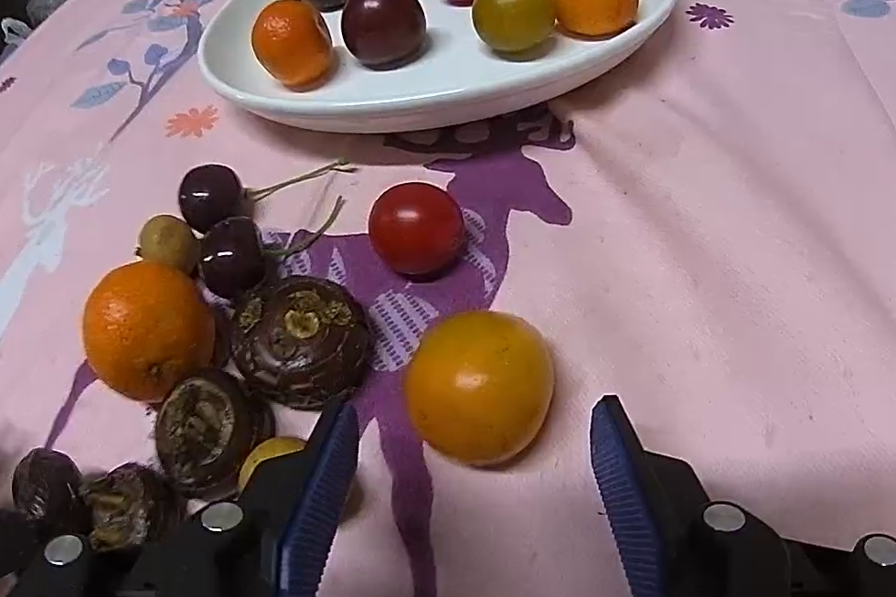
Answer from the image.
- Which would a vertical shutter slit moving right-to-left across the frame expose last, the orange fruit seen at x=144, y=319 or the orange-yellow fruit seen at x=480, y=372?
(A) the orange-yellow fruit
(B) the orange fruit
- (B) the orange fruit
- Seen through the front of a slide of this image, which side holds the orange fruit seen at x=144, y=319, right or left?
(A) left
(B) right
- (A) left
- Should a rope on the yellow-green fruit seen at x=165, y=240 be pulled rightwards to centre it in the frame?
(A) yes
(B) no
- (A) yes
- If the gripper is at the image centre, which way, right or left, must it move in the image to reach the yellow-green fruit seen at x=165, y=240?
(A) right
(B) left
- (B) left
